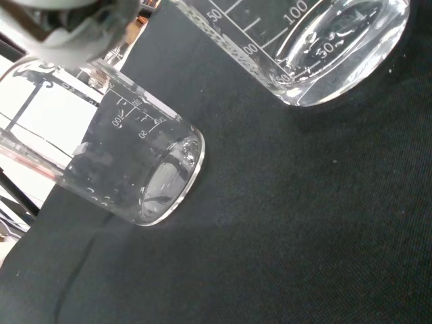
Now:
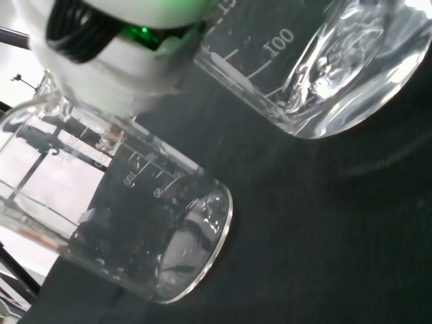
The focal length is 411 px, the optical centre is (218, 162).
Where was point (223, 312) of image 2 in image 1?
[189, 233]
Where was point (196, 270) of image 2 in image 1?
[171, 200]
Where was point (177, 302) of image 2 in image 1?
[155, 225]
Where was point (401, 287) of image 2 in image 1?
[312, 217]
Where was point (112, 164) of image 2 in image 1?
[101, 106]
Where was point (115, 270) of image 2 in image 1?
[103, 197]
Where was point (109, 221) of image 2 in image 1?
[99, 156]
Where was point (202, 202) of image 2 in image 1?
[179, 145]
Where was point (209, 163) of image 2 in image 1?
[191, 109]
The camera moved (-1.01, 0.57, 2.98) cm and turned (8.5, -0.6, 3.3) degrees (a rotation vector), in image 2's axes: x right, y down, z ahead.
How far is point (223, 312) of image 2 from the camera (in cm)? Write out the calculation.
In image 1: (189, 233)
Lens distortion: small
With the camera's turn undone = (189, 233) rotated by (-8.5, 0.6, -3.3) degrees = (198, 299)
Parallax in x = 198 - 223 = -25 px
Pixels from centre = 198 - 218 = -20 px
Depth = (focal length * move right - pixels from centre * move ahead) / parallax = (411 * (-1.01) - (-20) * 2.98) / (-25) = (-415.11 - (-59.6)) / (-25) = -355.51 / (-25) = 14.2 cm
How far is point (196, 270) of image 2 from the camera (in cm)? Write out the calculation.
In image 1: (171, 200)
Lens distortion: small
With the camera's turn undone = (171, 200) rotated by (-8.5, 0.6, -3.3) degrees = (178, 265)
Parallax in x = 178 - 196 = -18 px
Pixels from centre = 178 - 218 = -40 px
Depth = (focal length * move right - pixels from centre * move ahead) / parallax = (411 * (-1.01) - (-40) * 2.98) / (-18) = (-415.11 - (-119.2)) / (-18) = -295.91 / (-18) = 16.4 cm
